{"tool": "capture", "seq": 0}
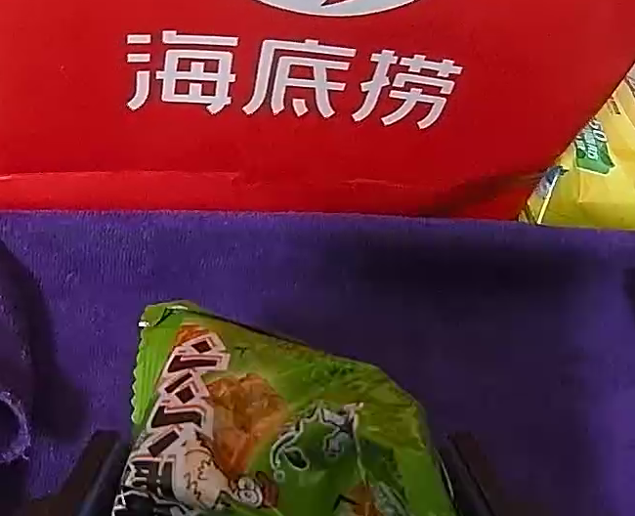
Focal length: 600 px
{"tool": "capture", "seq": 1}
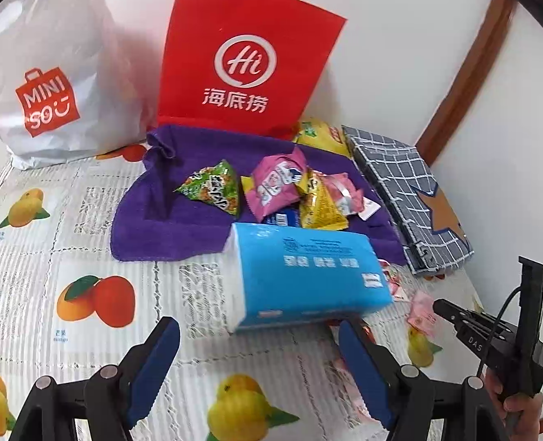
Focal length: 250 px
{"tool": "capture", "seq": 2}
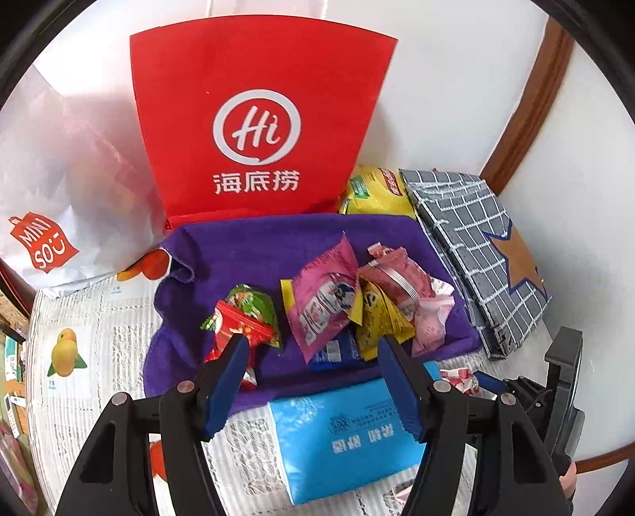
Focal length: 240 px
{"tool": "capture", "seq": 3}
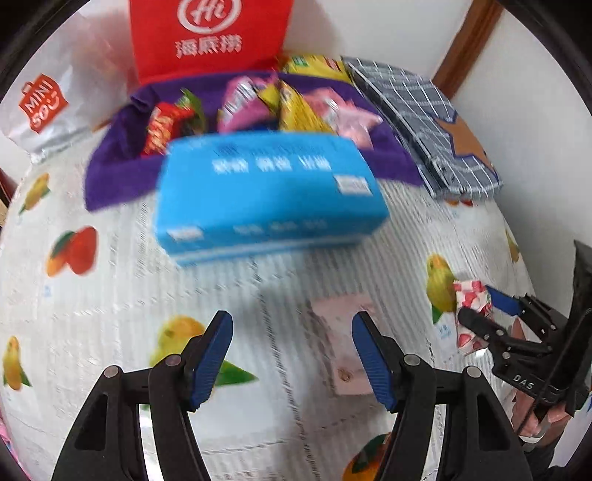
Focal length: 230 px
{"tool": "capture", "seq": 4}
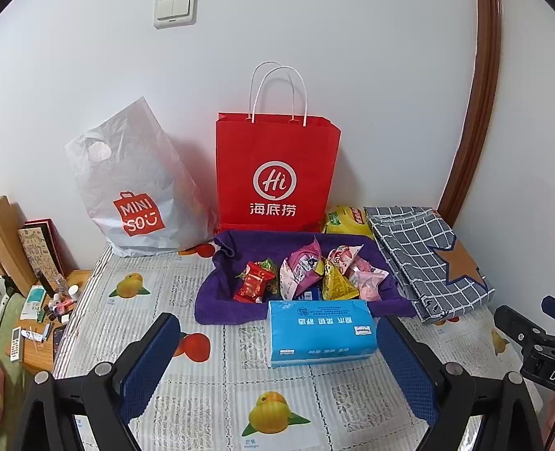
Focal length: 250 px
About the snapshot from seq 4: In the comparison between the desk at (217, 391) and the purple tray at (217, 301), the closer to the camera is the desk.
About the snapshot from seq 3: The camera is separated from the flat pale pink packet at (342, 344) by 14 cm.
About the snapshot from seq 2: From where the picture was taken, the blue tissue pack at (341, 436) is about 15 cm away.
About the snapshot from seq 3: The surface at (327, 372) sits 15 cm from the camera.
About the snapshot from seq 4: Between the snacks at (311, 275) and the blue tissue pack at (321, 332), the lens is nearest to the blue tissue pack.
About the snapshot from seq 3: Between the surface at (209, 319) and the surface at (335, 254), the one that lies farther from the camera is the surface at (335, 254).
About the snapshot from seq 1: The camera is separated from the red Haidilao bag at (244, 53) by 29 cm.
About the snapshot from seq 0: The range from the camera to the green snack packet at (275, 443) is 9 cm.
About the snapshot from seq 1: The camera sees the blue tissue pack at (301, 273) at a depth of 20 cm.
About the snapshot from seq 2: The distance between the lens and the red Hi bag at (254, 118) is 19 cm.
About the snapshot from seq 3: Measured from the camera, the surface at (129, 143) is 18 cm away.
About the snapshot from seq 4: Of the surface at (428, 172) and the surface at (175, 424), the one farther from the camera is the surface at (428, 172).
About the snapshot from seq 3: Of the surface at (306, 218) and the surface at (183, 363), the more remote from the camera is the surface at (306, 218).
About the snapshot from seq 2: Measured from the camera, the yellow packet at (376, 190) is 36 cm away.
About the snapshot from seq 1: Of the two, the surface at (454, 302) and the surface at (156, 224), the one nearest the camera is the surface at (156, 224).
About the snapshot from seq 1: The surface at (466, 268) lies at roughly 53 cm from the camera.
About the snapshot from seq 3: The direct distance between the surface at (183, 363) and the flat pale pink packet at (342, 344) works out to 10 cm.
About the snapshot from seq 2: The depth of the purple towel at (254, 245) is 30 cm.
